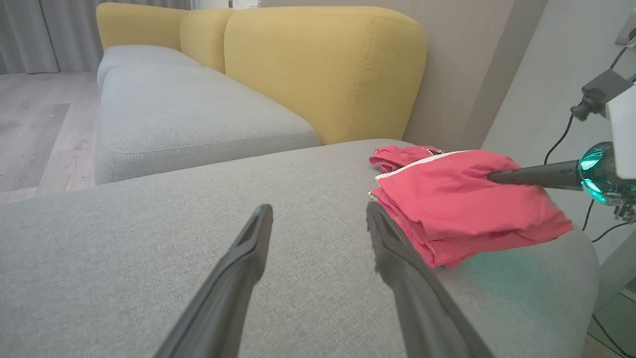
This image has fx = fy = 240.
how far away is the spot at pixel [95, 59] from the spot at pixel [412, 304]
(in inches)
153.4

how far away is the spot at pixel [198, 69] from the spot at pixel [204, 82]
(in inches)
15.6

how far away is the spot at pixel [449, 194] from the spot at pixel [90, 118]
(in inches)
79.9

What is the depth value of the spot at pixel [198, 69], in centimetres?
125.3

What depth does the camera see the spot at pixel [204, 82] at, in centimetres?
96.0

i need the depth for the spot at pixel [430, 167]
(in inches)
12.1

